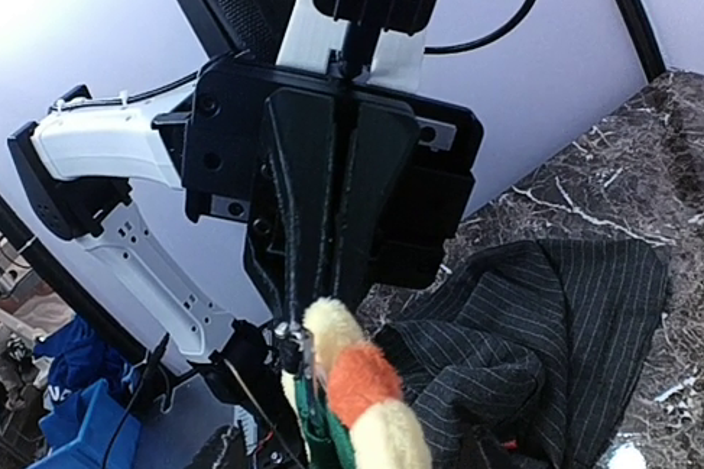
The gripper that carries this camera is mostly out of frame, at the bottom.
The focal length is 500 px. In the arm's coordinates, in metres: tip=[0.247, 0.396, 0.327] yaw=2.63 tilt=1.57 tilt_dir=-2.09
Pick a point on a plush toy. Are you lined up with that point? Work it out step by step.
Plush toy: at (380, 450)
Where the gripper would land if it went straight down: (355, 449)
Offset right in the picture ≈ 0.016 m
Offset up in the picture ≈ -0.018 m
Picture right, in the arm's axes = (cos(yaw), sin(yaw)) = (cos(2.63), sin(2.63)) = (-0.872, 0.490)
Picture up, in the arm's axes = (-sin(yaw), cos(yaw)) = (-0.490, -0.872)
Move = offset right · picture right + offset up · picture up = 0.016 · (-0.872, 0.490) + (-0.018) · (-0.490, -0.872) = (-0.005, 0.024) m
Goal = tip + move = (0.247, 0.396) + (-0.005, 0.024) = (0.242, 0.420) m
Length of the move = √((-0.005)² + 0.024²) = 0.025 m
Lined up (within 0.02 m)? 0.025 ≥ 0.02, so no
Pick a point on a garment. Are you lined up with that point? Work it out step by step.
Garment: at (583, 309)
Where the gripper would land if it went straight down: (355, 449)
Offset right in the picture ≈ 0.088 m
Offset up in the picture ≈ 0.284 m
Picture right, in the arm's axes = (cos(yaw), sin(yaw)) = (cos(2.63), sin(2.63)) = (-0.872, 0.490)
Picture up, in the arm's axes = (-sin(yaw), cos(yaw)) = (-0.490, -0.872)
Move = offset right · picture right + offset up · picture up = 0.088 · (-0.872, 0.490) + 0.284 · (-0.490, -0.872) = (-0.216, -0.205) m
Goal = tip + move = (0.247, 0.396) + (-0.216, -0.205) = (0.031, 0.191) m
Length of the move = √((-0.216)² + (-0.205)²) = 0.298 m
Lined up (within 0.02 m)? 0.298 ≥ 0.02, so no
